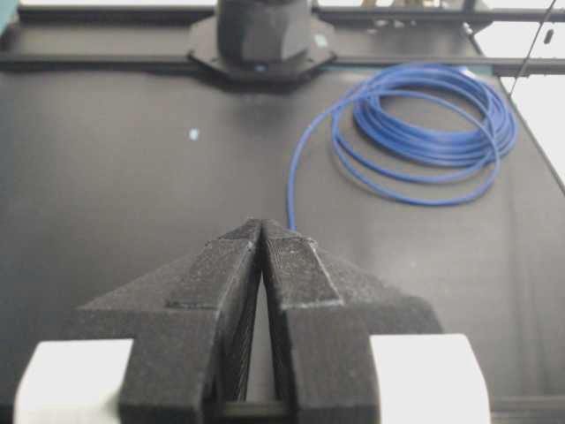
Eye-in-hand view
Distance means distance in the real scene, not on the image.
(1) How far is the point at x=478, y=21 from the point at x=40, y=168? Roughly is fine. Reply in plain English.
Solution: Straight line: 20 in.
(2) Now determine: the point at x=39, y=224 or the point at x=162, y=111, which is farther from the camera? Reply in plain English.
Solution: The more distant is the point at x=162, y=111.
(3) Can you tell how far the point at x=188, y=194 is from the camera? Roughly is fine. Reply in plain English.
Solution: About 17 in.
